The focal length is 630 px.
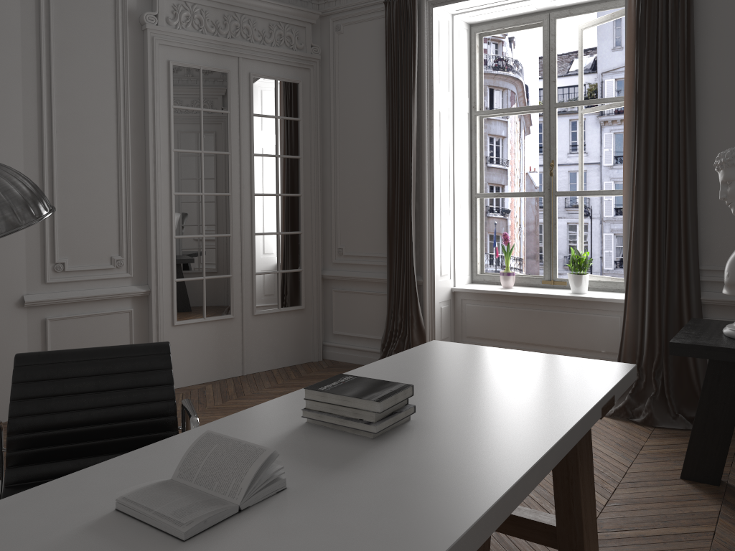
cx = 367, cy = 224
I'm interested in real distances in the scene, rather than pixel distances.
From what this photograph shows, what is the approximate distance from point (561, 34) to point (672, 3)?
13.6 ft

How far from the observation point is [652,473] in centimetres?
325

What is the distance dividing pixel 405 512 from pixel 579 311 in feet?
12.9

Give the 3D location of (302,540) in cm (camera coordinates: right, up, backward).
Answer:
(-12, -59, -119)

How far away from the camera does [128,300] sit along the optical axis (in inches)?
185

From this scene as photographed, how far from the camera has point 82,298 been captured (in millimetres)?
4452

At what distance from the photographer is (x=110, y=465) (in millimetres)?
1544

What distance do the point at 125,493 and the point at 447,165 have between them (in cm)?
436

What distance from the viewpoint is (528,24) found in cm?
539

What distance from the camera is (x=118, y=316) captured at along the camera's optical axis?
4647mm

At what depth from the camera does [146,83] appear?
4.74 meters

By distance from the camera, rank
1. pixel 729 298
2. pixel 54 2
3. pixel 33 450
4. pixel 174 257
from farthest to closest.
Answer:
pixel 174 257, pixel 54 2, pixel 729 298, pixel 33 450

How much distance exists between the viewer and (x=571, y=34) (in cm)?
800

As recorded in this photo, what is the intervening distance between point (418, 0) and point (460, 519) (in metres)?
4.64

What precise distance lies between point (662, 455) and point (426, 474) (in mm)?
2584

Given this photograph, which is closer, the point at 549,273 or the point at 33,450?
the point at 33,450

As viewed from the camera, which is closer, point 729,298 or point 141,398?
point 141,398

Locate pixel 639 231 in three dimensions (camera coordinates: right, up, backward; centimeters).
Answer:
(180, -5, -420)

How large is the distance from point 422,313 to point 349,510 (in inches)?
157

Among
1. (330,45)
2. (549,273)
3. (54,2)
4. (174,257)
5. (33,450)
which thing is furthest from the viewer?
(330,45)

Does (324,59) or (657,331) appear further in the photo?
(324,59)

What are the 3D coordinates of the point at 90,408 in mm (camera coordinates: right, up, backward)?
(-880, -587, -2018)

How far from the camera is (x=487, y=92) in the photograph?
332 inches
